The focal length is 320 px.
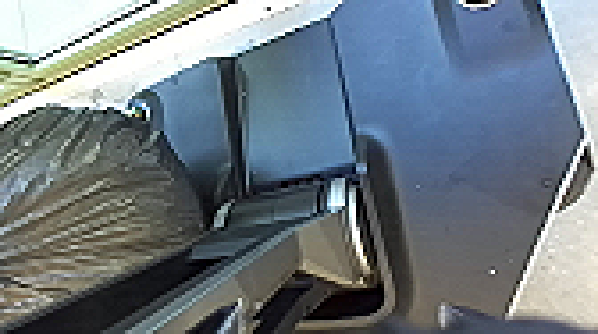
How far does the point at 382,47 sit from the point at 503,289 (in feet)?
1.05

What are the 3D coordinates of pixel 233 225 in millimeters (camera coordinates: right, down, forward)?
(-78, 71, 386)

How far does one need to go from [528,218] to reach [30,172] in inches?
19.54

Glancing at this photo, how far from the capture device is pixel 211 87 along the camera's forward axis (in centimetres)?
55.5

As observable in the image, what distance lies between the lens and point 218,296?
0.17 m

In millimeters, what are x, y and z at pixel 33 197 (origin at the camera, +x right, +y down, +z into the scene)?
(-237, 27, 287)

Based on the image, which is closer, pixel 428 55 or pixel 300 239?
pixel 300 239

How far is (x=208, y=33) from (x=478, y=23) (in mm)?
652

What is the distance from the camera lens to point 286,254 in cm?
24.8

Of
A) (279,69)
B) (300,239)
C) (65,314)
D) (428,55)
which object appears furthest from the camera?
(279,69)

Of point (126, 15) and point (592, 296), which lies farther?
point (126, 15)

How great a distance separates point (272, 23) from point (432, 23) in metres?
0.45

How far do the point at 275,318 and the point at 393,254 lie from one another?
0.627ft

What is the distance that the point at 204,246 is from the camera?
0.29 m

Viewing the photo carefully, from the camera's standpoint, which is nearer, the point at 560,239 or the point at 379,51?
the point at 379,51

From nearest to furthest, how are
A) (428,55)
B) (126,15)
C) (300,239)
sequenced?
(300,239)
(428,55)
(126,15)

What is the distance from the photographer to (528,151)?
349mm

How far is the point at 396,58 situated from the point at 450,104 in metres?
0.09

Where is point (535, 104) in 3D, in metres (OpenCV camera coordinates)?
(0.260, -0.068, 0.349)

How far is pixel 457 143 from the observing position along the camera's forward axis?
377mm

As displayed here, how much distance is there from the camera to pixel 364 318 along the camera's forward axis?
37.3 cm

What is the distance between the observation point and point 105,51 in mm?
941

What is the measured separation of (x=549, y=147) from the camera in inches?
13.42
